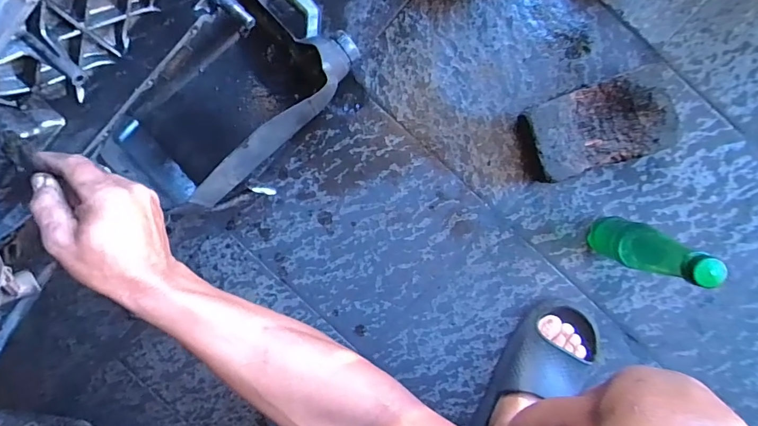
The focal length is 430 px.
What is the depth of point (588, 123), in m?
0.53
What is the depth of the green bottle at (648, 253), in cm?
49.4
